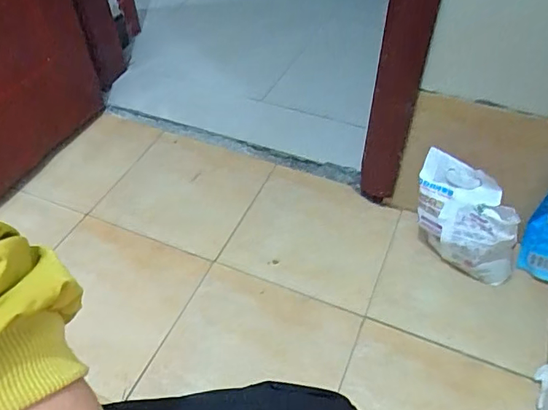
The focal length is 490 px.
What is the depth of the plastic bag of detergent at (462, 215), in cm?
88.5
